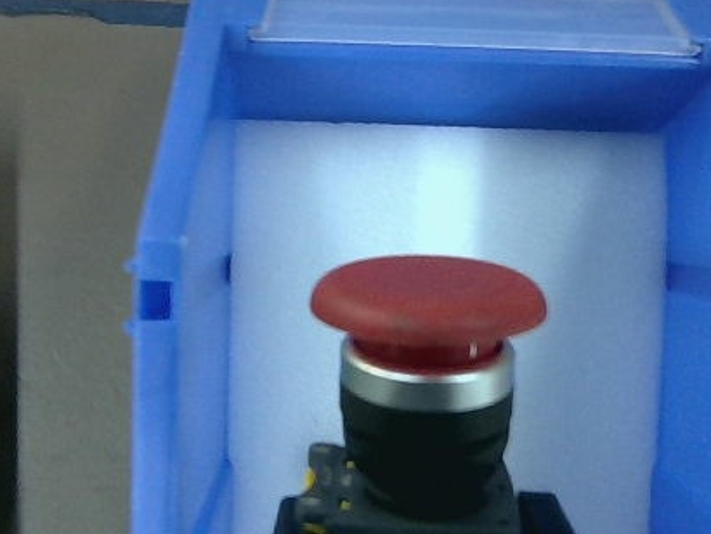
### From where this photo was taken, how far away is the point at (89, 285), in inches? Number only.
13.5

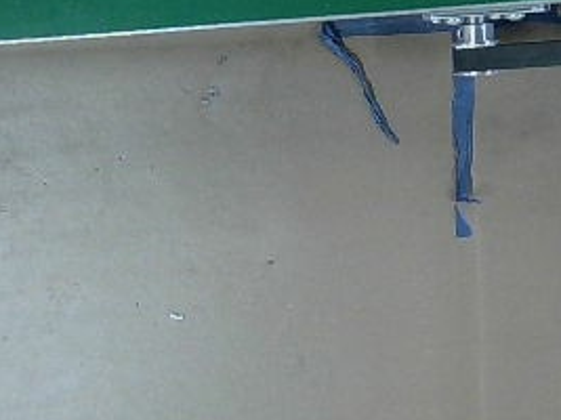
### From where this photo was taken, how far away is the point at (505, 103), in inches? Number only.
17.6

